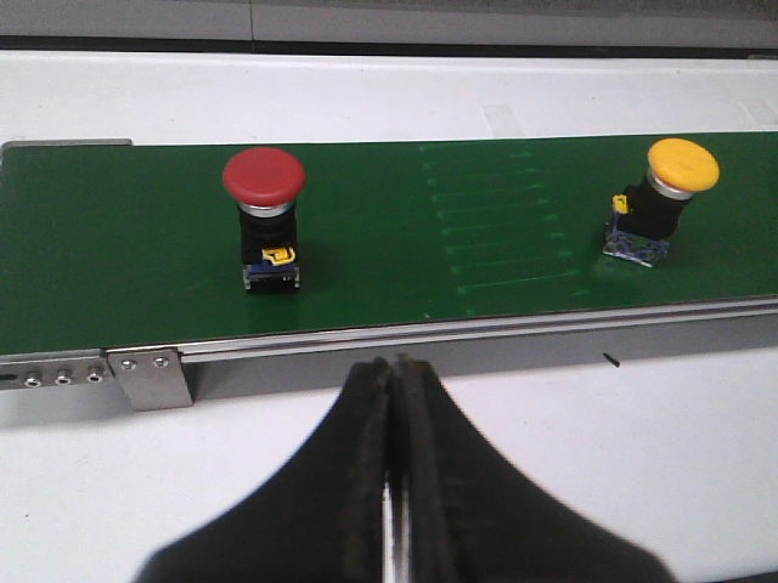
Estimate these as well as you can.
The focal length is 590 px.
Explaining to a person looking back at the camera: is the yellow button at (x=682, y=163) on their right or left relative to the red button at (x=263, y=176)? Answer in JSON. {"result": "left"}
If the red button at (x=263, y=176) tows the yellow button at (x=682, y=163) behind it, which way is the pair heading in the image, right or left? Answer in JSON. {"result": "left"}
